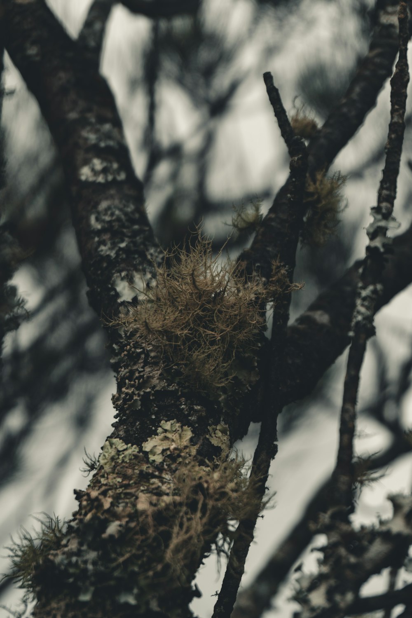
In camera coordinates, the small bare twig at x=279, y=111 has a depth of 381 millimeters.
From the beard lichen clump at x=205, y=317 to the spot at pixel x=317, y=364 it is 69 millimeters.
Depth comparison of the pale green lichen patch at x=167, y=440 and the spot at pixel x=317, y=364: the farther is the spot at pixel x=317, y=364.
Relative to the camera, the beard lichen clump at x=205, y=317 sits at a depth of 387 millimeters.
The distance from the small bare twig at x=279, y=111 to the spot at pixel x=397, y=108 is 50 millimeters.
The camera's distance to the spot at pixel x=397, y=108 comes out to 384 millimeters.
From where the picture was taken, the spot at pixel x=157, y=500 is about 332 millimeters away.
The estimated depth of the spot at pixel x=136, y=358 from the camera is 386 millimeters.
